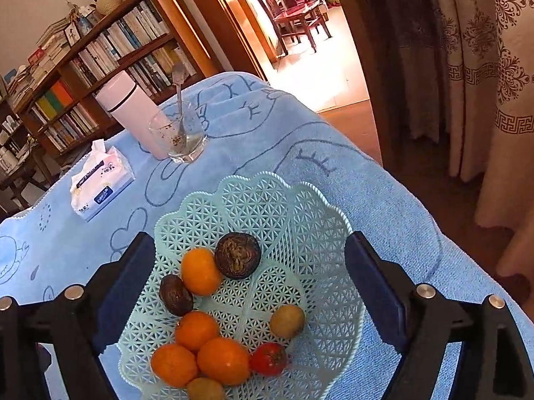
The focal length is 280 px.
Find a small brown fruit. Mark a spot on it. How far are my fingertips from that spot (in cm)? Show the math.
Where the fingertips would meet: at (249, 238), depth ≈ 12.9 cm
Small brown fruit: at (236, 249), depth ≈ 22.1 cm
Forward = object depth - fingertip depth = 22.1 - 12.9 = 9.2 cm
Right of the fingertips ≈ -1.0 cm
Down from the fingertips ≈ 3.6 cm
Distance = √(forward² + right² + down²) = √(9.2² + (-1.0)² + 3.6²) = 9.9 cm
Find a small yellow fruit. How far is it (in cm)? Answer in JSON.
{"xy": [289, 318], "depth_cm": 16.6}
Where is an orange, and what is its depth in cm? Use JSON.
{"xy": [224, 359], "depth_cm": 15.5}
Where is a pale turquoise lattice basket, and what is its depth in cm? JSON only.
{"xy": [301, 233], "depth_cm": 21.3}
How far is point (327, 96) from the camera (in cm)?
182.5
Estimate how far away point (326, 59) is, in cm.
225.6
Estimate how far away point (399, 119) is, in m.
0.97
